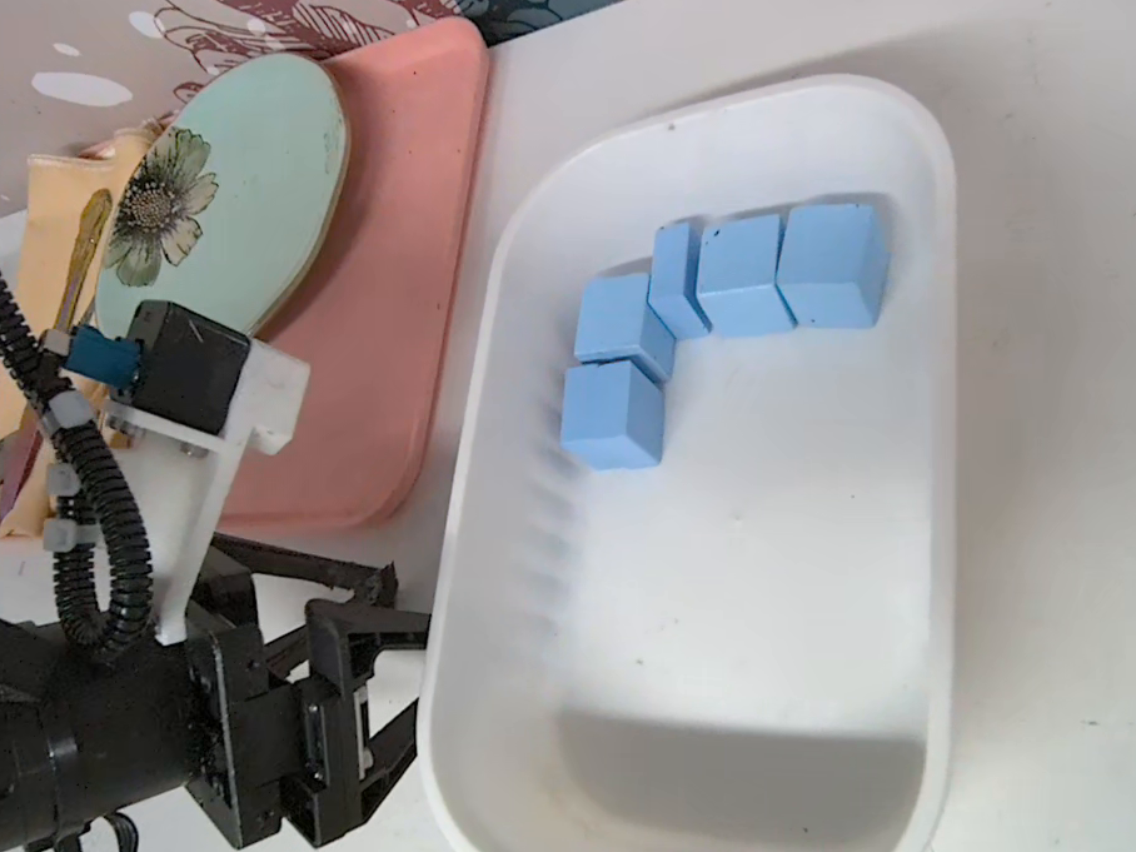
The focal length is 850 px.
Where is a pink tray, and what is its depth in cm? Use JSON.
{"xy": [364, 318], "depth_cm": 43.4}
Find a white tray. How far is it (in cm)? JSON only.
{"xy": [689, 657], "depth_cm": 30.7}
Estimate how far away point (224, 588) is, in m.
0.28
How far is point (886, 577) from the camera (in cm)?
28.4
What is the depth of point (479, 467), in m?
0.29
